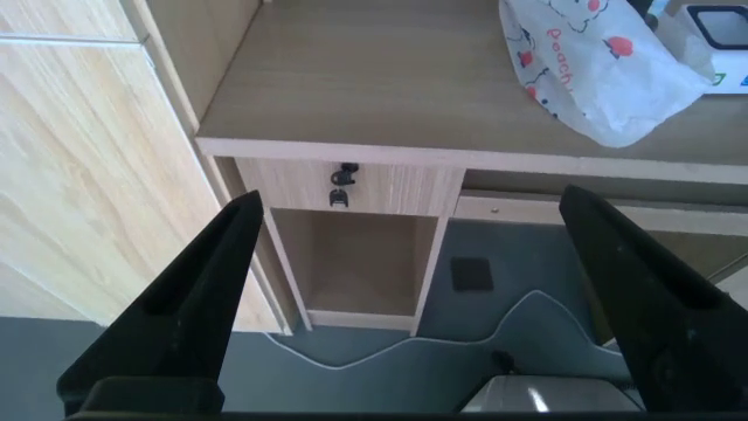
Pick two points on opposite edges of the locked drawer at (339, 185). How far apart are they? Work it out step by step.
Real span ≈ 29.6 cm
Endpoints: (243, 181), (458, 192)
Span in pixels = sqrt((458 - 243)^2 + (192 - 181)^2) = 215 px
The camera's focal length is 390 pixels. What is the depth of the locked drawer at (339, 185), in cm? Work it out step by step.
Distance from the camera = focal length * real span / span in pixels = 390 * 29.6 / 215 = 53.7 cm
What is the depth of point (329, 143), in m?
0.449
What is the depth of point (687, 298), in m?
0.088
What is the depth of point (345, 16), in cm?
62.9
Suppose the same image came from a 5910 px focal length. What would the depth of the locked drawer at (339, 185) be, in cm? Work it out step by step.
Distance from the camera = focal length * real span / span in pixels = 5910 * 29.6 / 215 = 813.7 cm
